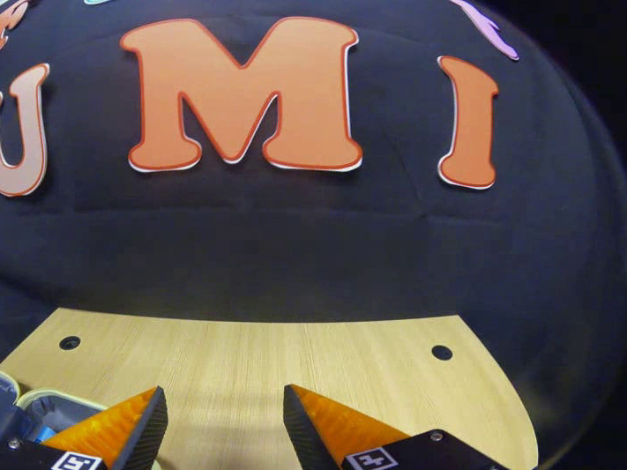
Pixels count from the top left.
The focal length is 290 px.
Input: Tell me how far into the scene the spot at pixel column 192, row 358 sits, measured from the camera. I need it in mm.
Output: I'd say 466 mm.
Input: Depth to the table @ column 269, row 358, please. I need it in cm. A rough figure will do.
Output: 50 cm, roughly.
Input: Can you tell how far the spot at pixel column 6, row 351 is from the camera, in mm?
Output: The camera is 389 mm from the spot at pixel column 6, row 351.
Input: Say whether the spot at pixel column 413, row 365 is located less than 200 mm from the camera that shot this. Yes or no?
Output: No
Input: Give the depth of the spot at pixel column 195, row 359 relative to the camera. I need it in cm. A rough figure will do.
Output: It's 47 cm away.
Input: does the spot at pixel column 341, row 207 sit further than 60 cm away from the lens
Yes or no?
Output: No
